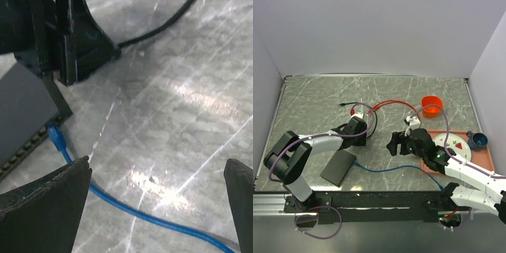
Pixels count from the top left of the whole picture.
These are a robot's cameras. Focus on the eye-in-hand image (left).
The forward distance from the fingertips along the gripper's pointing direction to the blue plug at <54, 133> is 11.9 cm.
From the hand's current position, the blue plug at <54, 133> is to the left.
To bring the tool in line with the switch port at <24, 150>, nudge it left.
